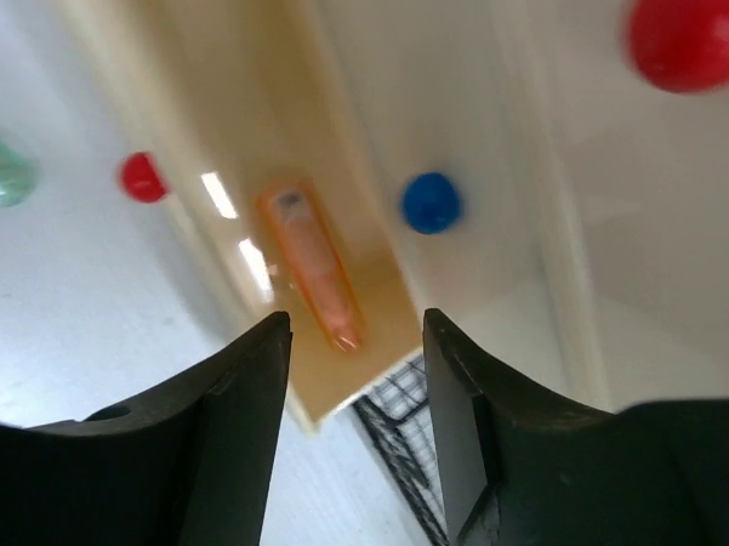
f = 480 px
The translucent orange tube is out of line with the gripper, and to fix that it must be moved in the image to the right.
compared to the translucent orange tube, the red knob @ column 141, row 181 is more to the left in this shot.
